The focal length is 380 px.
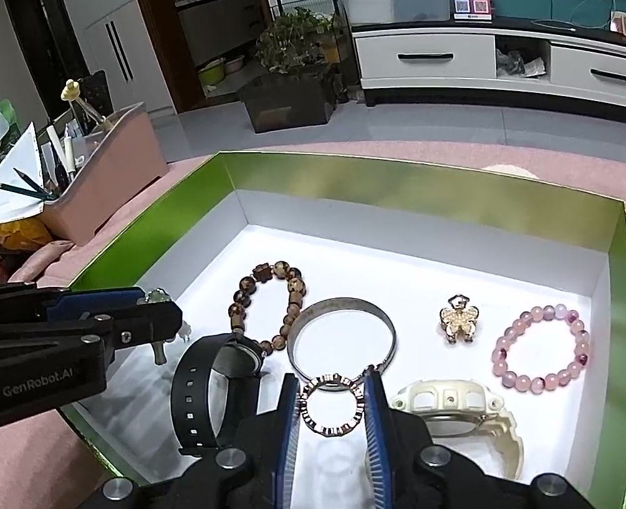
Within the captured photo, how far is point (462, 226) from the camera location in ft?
0.70

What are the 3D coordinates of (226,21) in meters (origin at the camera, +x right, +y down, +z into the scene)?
(-0.790, -2.076, 2.899)

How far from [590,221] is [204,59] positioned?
3.25m

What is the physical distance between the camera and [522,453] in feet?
0.39

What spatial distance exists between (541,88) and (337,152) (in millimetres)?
1438

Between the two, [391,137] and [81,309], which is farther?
[391,137]

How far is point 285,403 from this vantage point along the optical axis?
0.10 meters

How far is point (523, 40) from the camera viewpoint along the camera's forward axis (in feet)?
4.23

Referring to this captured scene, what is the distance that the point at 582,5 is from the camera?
1166 mm

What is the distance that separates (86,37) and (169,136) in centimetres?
132.9

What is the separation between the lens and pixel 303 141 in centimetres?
155.2

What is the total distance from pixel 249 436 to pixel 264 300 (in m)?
0.17

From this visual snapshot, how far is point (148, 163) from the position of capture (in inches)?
18.09

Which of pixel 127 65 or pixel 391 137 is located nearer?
pixel 391 137

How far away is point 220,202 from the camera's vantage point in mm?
294

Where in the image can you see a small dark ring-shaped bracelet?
(332, 404)

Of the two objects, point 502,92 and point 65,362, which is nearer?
point 65,362

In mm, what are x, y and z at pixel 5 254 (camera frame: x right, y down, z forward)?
(-437, -11, 415)

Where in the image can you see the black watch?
[209, 387]
